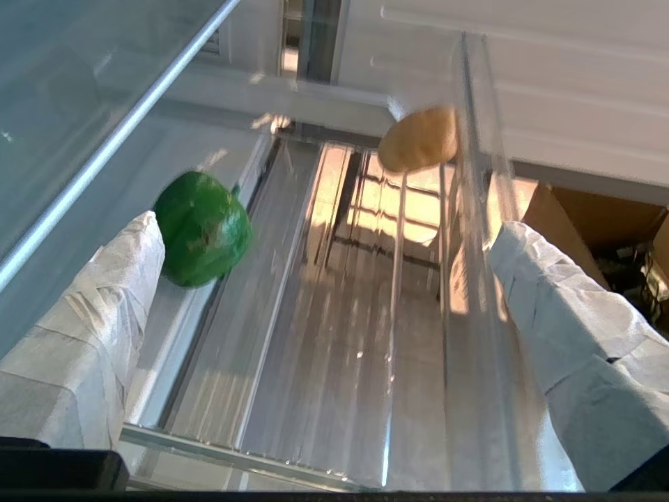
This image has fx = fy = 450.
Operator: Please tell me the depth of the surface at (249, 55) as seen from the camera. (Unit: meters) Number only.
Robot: 0.516
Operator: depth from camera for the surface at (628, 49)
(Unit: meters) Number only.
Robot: 0.525
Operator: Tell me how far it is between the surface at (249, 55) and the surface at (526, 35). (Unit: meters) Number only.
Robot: 0.303
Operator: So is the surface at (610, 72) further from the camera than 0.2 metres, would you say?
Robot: Yes
